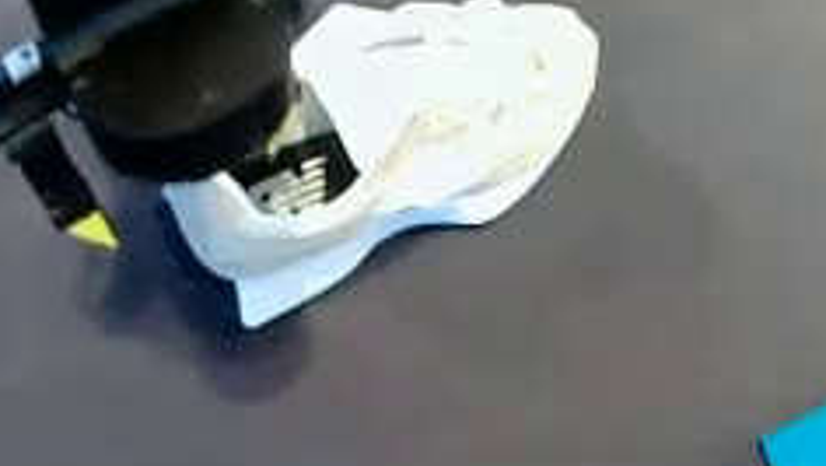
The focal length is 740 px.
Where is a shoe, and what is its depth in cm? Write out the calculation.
Pixel: (439, 113)
Endpoints: (330, 10), (425, 221)
Span in pixels = sqrt((425 - 330)^2 + (221 - 10)^2) = 231 px
True span ≈ 12.3 cm
Distance from the camera = focal length * true span / span in pixels = 740 * 12.3 / 231 = 39.4 cm
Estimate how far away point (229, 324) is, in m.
0.41
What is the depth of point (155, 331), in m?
0.40
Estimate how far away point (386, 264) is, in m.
0.43
